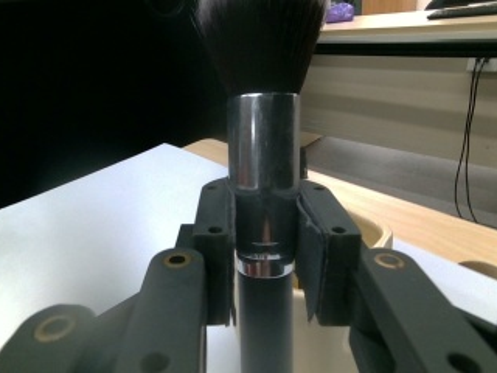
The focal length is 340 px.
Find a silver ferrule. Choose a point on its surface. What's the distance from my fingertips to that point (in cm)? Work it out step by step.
Where the fingertips would meet: at (259, 205), depth: about 11.2 cm
Silver ferrule: at (263, 112), depth: about 7.9 cm
Forward = object depth - fingertip depth = 7.9 - 11.2 = -3.3 cm
Right of the fingertips: about -0.2 cm
Down from the fingertips: about -2.4 cm
Total distance = sqrt(forward^2 + right^2 + down^2) = sqrt((-3.3)^2 + (-0.2)^2 + (-2.4)^2) = 4.1 cm
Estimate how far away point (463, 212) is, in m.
1.362
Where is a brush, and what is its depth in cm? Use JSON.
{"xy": [258, 34], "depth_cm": 7.7}
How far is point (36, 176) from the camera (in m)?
1.191
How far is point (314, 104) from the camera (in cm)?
167.0
